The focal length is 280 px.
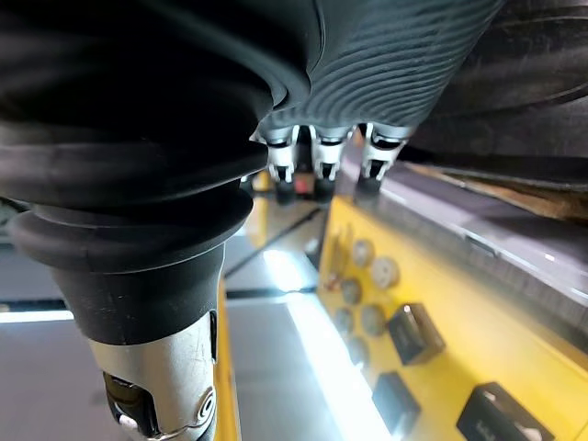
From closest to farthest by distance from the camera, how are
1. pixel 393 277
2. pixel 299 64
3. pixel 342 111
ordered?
pixel 299 64, pixel 342 111, pixel 393 277

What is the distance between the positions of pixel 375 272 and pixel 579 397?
0.423 metres

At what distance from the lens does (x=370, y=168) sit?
15.1cm

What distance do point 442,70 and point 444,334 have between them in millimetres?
571

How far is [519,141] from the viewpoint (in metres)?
0.139

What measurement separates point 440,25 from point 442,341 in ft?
1.940

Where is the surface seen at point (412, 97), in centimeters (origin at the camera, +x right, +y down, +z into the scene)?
(3.8, -4.1, 8.5)

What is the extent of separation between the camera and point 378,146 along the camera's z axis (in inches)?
5.26

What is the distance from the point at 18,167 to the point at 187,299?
0.037 m

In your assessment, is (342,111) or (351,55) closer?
(351,55)

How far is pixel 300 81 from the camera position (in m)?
0.064

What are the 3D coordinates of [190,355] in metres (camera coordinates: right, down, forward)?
(-0.024, 0.030, 0.068)

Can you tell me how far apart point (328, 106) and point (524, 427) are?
1.721ft

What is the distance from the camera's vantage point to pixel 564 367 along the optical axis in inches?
14.30

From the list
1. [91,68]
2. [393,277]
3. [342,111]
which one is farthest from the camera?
[393,277]

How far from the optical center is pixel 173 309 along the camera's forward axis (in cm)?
6.1

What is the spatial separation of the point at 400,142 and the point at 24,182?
0.127 meters

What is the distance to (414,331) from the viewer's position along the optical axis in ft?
1.817

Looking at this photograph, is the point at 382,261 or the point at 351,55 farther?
the point at 382,261

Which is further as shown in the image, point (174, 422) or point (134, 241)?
point (174, 422)

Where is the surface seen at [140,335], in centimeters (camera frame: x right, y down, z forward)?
(-3.2, 2.2, 6.0)

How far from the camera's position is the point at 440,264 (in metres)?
0.565

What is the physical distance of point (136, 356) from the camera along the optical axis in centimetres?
6.2
